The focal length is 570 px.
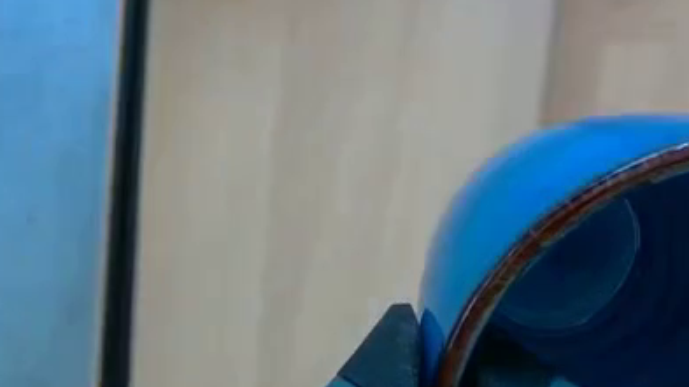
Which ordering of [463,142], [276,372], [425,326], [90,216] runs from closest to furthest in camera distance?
1. [425,326]
2. [463,142]
3. [276,372]
4. [90,216]

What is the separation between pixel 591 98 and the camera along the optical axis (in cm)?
29.5

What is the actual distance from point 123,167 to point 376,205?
0.467ft

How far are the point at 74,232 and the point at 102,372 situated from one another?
3.652 ft

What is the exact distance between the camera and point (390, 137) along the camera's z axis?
0.901ft

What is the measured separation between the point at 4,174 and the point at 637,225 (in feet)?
4.902

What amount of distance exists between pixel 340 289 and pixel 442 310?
0.658 ft

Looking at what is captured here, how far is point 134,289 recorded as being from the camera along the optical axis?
0.307 m

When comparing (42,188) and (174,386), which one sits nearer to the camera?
(174,386)

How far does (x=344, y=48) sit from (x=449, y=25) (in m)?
0.051

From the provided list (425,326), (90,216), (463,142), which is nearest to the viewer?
(425,326)

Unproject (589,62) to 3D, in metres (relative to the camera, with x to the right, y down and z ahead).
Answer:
(0.129, -0.069, 0.295)

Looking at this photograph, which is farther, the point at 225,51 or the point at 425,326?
the point at 225,51

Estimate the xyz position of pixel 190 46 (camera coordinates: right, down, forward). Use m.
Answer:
(-0.077, -0.074, 0.294)

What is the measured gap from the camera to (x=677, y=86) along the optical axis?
0.936ft

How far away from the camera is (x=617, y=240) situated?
6.19 inches

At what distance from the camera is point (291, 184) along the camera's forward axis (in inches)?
11.25

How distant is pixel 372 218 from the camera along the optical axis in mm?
278

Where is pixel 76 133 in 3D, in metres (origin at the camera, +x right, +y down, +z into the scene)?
(-0.604, -0.133, 1.319)

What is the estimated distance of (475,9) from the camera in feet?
0.868

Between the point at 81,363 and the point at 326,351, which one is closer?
the point at 326,351

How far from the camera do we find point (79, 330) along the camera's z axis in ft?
4.357

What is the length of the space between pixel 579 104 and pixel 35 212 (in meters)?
1.348
